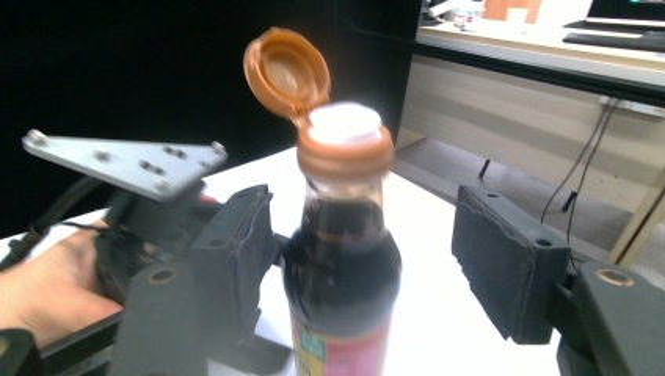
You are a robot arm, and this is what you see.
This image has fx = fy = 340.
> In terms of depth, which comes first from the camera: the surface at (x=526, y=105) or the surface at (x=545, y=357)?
surface at (x=545, y=357)
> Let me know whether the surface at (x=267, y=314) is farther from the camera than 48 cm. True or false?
False.
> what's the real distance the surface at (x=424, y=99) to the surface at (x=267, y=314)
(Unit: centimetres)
149.0
